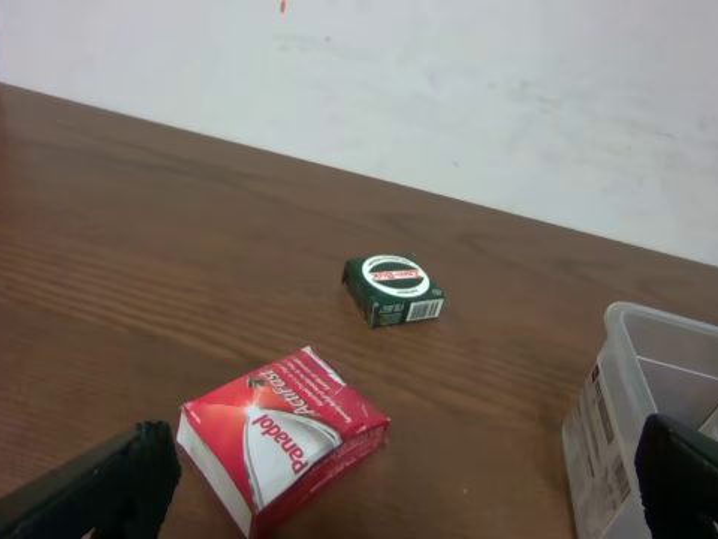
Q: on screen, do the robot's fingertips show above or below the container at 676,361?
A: below
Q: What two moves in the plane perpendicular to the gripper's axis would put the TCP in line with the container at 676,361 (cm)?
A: right: 17.1 cm / down: 10.6 cm
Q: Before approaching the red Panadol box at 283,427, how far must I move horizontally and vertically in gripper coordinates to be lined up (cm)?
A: left: 5.5 cm / down: 10.3 cm
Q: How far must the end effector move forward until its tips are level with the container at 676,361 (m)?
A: 0.169 m
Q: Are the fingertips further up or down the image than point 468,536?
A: up
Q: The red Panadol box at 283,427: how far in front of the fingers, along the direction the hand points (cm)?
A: 11.1 cm
